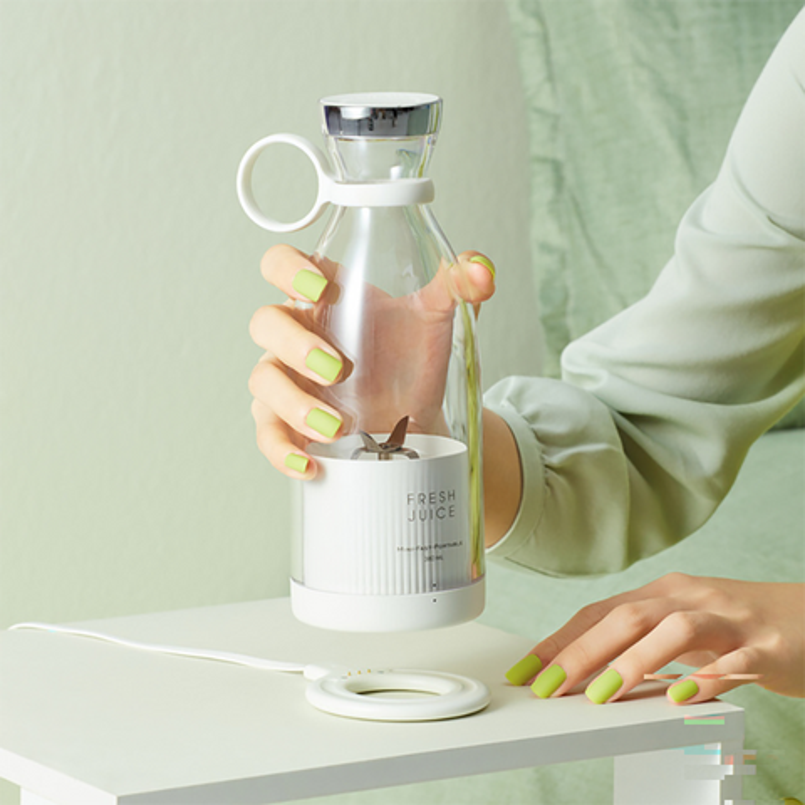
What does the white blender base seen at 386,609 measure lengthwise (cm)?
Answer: About 7.6 cm
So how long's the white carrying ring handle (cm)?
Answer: About 8.0 cm
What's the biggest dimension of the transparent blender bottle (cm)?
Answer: About 22.3 cm
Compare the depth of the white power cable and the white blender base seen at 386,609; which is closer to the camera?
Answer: The white blender base
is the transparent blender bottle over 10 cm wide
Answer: Nope
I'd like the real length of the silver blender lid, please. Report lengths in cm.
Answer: About 4.7 cm
